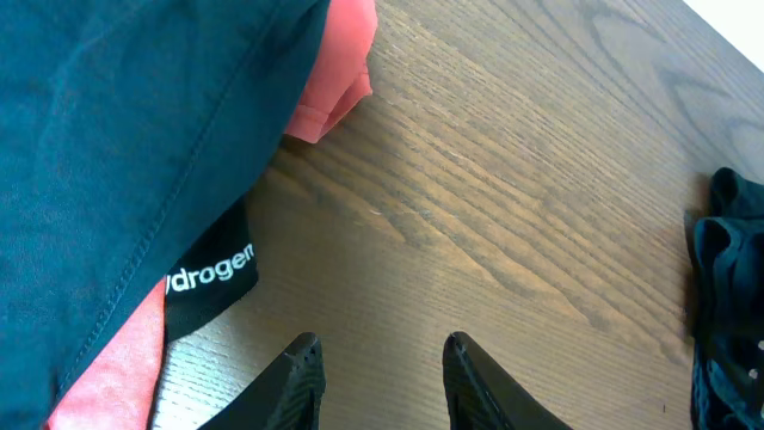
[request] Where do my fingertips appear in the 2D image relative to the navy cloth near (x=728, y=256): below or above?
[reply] below
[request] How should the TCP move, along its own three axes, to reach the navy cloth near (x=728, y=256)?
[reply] right by 28.5 cm, down by 9.8 cm and forward by 20.1 cm
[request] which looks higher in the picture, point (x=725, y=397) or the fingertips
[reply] the fingertips
